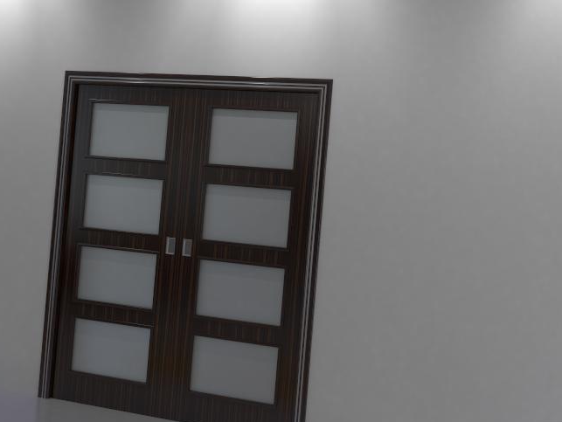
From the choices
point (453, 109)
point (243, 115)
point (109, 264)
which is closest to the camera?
point (453, 109)

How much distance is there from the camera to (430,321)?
13.6 feet

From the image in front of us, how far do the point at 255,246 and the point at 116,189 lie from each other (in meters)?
1.00

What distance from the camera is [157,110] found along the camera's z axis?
4746 millimetres

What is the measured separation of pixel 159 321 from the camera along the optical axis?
15.4 feet

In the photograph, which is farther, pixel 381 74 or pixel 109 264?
pixel 109 264

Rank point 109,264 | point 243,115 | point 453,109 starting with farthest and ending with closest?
1. point 109,264
2. point 243,115
3. point 453,109

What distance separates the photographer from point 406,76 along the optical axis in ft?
13.7

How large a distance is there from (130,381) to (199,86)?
1826mm

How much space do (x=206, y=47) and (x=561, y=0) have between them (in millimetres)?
2008

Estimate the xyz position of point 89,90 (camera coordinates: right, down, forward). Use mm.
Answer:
(-1198, -757, 4889)

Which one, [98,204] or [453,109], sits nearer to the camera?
[453,109]

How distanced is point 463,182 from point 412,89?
0.57 meters

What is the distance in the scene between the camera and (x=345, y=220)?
4294 mm

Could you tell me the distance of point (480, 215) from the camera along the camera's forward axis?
13.3 ft

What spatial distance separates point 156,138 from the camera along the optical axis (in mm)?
4744

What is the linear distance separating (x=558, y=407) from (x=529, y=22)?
1984mm

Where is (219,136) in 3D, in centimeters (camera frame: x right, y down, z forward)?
(-36, -44, 460)

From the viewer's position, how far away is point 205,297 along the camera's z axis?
182 inches

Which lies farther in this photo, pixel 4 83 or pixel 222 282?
pixel 4 83

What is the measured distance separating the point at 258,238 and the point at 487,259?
131 cm

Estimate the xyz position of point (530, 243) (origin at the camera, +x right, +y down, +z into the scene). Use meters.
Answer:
(1.29, 0.17, 3.96)

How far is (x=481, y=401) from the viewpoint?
404cm
